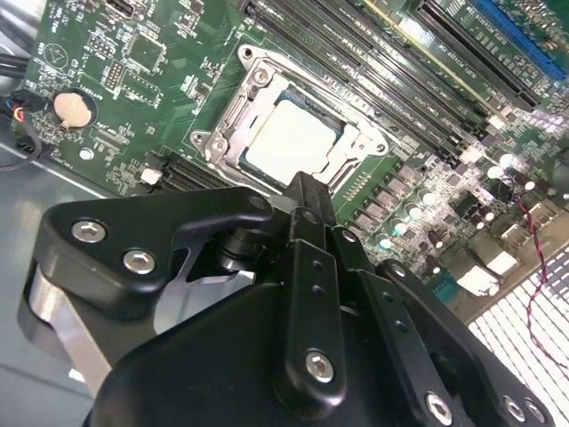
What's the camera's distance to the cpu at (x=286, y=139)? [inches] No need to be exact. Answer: roughly 8 inches
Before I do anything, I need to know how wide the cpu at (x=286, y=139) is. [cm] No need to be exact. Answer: roughly 5 centimeters
